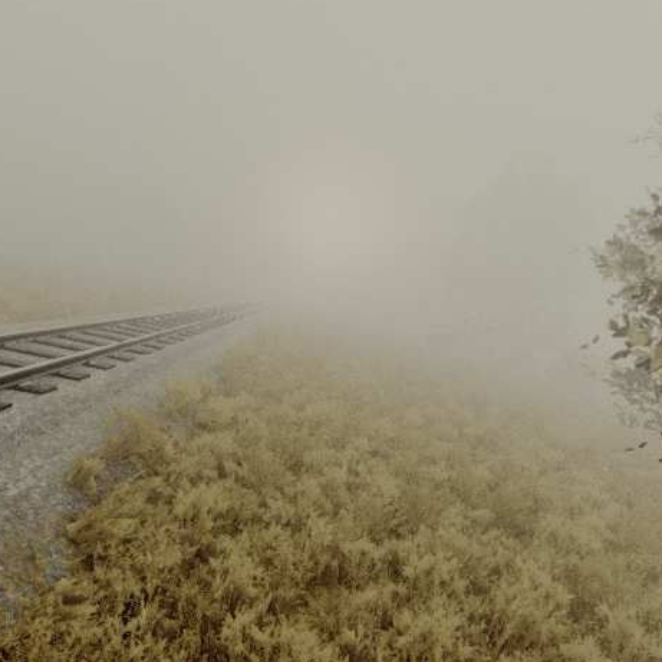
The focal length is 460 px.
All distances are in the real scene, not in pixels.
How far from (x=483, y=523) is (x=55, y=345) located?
8.91 meters

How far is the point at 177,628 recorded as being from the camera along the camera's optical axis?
11.3 feet

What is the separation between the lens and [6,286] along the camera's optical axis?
1938 cm

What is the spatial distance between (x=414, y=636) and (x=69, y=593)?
8.79ft

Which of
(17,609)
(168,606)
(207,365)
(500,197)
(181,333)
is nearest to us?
(17,609)

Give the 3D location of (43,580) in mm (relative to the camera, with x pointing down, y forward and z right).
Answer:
(1955, 3363, -2240)

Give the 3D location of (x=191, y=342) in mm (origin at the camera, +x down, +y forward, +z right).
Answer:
(425, 14238, -4318)

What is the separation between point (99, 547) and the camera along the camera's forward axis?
3.63 meters

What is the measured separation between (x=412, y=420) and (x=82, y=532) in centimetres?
837

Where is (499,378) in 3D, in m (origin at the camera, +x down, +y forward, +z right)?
(2.90, 26.86, 9.84)

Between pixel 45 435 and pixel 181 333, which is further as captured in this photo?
pixel 181 333

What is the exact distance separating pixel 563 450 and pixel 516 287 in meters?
33.9

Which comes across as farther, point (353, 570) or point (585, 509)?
point (585, 509)

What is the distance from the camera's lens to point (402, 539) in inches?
216

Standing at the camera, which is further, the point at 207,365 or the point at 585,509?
the point at 207,365

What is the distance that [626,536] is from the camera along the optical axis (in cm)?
636

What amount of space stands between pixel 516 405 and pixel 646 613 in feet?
46.0

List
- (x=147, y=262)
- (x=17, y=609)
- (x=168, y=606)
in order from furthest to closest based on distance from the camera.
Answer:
(x=147, y=262) > (x=168, y=606) > (x=17, y=609)

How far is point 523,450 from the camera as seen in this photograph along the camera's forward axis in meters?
10.8
